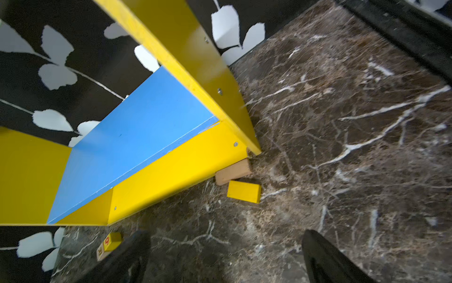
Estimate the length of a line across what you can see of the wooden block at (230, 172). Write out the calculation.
Real span ≈ 7.7 cm
Endpoints: (215, 179), (250, 165)
Span in the image = sqrt((250 - 215)^2 + (179 - 165)^2) = 38 px
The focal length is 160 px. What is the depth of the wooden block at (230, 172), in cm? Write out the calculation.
Distance from the camera = focal length * real span / span in the image = 160 * 7.7 / 38 = 32.4 cm
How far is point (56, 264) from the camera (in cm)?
58.7
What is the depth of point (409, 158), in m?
0.198
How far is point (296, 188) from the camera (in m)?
0.252
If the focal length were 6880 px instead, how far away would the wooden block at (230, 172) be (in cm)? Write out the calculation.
Distance from the camera = focal length * real span / span in the image = 6880 * 7.7 / 38 = 1394.1 cm
